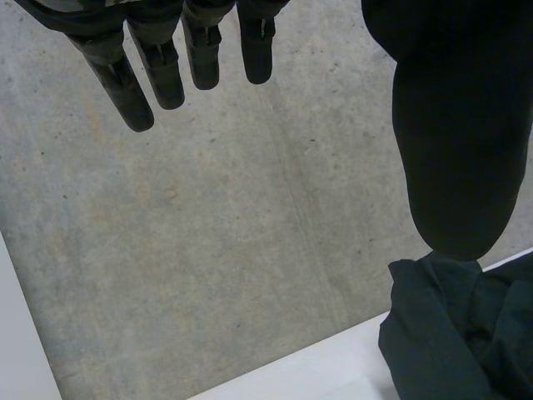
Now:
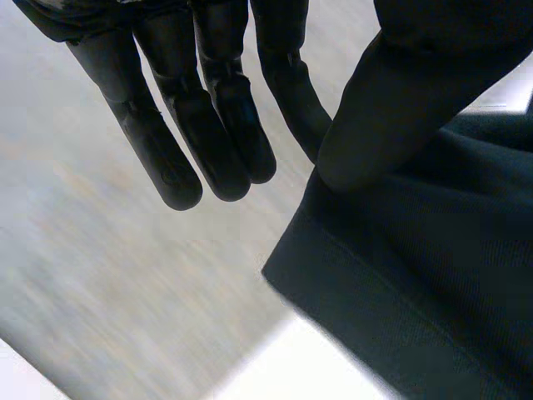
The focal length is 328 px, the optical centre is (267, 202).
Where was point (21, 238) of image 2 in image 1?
[70, 202]
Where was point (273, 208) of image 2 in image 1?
[278, 264]
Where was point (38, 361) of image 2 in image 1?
[34, 307]
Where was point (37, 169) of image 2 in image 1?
[109, 153]
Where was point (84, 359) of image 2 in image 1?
[71, 322]
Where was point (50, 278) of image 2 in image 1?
[77, 244]
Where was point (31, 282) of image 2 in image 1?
[60, 240]
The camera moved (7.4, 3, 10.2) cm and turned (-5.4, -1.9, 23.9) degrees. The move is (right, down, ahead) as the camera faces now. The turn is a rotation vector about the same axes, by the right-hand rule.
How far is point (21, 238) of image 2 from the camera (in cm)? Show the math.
Same point in image 1: (70, 202)
Lens distortion: small
With the camera's turn undone = (70, 202) rotated by (5.4, 1.9, -23.9) degrees = (96, 248)
Shift in x = 96 - 21 = 75 px
Pixels from centre = 96 - 267 = -171 px
Depth = (focal length × move right - pixels from centre × move ahead) / shift = (328 × 7.4 - (-171) × 10.2) / 75 = (2427.2 - (-1744.2)) / 75 = 4171.4 / 75 = 55.6 cm
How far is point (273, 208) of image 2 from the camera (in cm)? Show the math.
Same point in image 1: (278, 264)
Lens distortion: small
With the camera's turn undone = (278, 264) rotated by (5.4, 1.9, -23.9) degrees = (306, 222)
Shift in x = 306 - 273 = 33 px
Pixels from centre = 306 - 267 = 39 px
Depth = (focal length × move right - pixels from centre × move ahead) / shift = (328 × 7.4 - 39 × 10.2) / 33 = (2427.2 - 397.8) / 33 = 2029.4 / 33 = 61.5 cm
